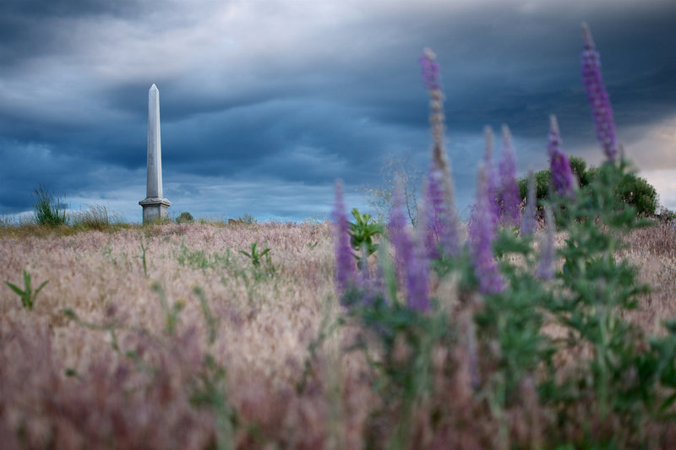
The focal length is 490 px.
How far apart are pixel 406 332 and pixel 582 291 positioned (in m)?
1.00

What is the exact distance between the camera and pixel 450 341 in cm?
221

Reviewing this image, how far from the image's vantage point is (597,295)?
8.66 ft

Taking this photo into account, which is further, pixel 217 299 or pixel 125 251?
pixel 125 251

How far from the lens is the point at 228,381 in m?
2.44

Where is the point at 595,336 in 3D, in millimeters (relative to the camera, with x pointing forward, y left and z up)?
(2506, -1309, -568)

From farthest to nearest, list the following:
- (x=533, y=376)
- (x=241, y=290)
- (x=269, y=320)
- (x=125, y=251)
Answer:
1. (x=125, y=251)
2. (x=241, y=290)
3. (x=269, y=320)
4. (x=533, y=376)

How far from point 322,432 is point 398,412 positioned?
0.43 meters

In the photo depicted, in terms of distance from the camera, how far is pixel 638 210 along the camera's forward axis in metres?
16.7

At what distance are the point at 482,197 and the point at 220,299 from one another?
10.3 feet

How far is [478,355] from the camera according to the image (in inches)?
86.5

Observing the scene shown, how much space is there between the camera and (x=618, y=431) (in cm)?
224

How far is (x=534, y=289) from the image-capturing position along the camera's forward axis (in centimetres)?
216

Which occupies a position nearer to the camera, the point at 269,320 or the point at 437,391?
the point at 437,391

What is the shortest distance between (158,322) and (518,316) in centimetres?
259

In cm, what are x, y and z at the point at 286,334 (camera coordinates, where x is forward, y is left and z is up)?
(334, 35, -74)

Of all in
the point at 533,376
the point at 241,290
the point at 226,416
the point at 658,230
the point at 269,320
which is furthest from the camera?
the point at 658,230

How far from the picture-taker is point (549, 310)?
263 centimetres

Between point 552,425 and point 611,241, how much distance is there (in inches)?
41.1

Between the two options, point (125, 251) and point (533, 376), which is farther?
point (125, 251)

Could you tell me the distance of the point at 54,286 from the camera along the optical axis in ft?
15.5

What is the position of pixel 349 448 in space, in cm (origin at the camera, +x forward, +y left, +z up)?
(172, -4, -78)

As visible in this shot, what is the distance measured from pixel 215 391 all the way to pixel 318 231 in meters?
8.54
